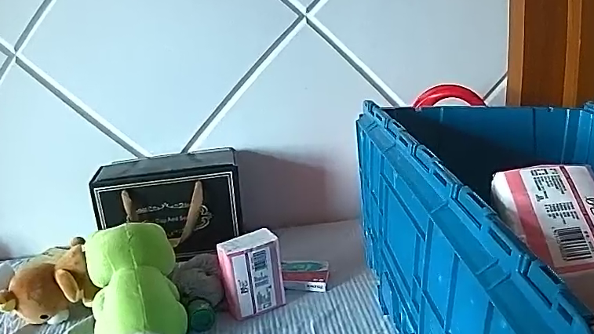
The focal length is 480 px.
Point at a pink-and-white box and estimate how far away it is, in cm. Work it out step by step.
Pixel: (247, 258)
Edge pixels: (244, 234), (260, 313)
Apparent span = sqrt((260 - 244)^2 + (313 - 234)^2) = 81 px
Actual span ≈ 12.6 cm
Depth = focal length * actual span / apparent span = 480 * 12.6 / 81 = 74.7 cm
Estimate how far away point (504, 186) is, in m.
0.36
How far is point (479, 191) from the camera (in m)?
0.76
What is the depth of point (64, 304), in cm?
69.5
